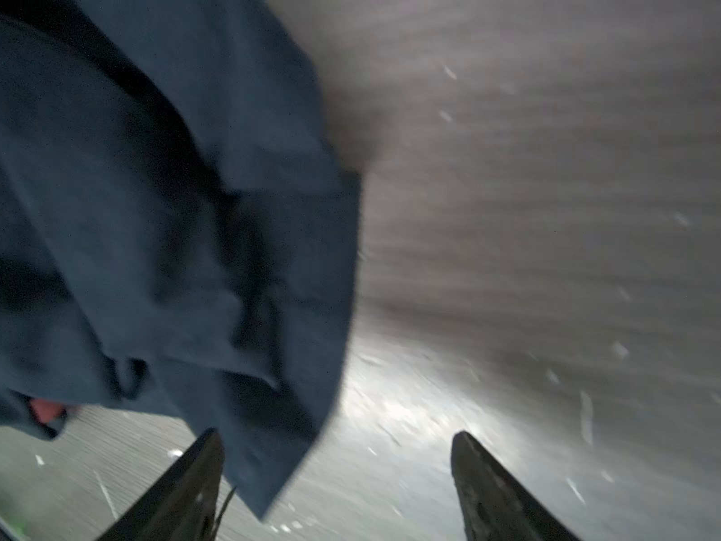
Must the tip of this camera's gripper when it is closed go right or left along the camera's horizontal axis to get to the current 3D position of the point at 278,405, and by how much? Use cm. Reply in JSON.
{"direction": "left", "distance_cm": 3.3}

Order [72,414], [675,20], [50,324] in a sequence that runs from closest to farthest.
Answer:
[675,20] → [50,324] → [72,414]

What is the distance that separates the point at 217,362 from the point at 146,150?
84 millimetres

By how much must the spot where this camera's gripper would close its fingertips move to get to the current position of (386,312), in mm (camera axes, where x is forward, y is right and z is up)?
(38, 18, 34)

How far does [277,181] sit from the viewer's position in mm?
122

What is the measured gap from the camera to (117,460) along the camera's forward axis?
221mm

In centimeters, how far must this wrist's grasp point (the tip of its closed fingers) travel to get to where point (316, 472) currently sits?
7.8

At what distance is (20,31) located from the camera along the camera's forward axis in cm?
8.9

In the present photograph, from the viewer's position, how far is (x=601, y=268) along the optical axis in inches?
4.13

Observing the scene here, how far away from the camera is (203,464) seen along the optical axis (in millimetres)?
81

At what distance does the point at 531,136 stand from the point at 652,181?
0.04 meters

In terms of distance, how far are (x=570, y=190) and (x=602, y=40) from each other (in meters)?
0.04

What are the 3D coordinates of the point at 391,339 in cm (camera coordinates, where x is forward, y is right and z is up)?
(13.2, 1.3, -2.8)

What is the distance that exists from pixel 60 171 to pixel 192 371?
0.295ft

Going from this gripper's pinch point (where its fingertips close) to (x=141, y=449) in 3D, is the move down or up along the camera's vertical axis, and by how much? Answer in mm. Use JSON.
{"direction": "down", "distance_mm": 71}

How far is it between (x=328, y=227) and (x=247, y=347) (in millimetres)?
61

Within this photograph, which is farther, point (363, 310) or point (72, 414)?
point (72, 414)

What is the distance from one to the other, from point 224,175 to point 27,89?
0.06m

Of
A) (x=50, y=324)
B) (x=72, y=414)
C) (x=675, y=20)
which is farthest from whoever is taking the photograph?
(x=72, y=414)

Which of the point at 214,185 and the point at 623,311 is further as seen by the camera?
the point at 214,185

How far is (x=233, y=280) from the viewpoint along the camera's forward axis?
0.12 m

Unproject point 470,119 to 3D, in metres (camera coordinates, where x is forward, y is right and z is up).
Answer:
(0.113, 0.039, 0.051)

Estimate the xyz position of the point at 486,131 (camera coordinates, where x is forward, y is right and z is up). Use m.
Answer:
(0.112, 0.045, 0.046)

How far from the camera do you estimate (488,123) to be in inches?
4.38

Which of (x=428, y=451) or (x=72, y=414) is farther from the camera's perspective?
(x=72, y=414)

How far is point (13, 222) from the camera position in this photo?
11.4 cm

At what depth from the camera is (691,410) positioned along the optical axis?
10.1 cm
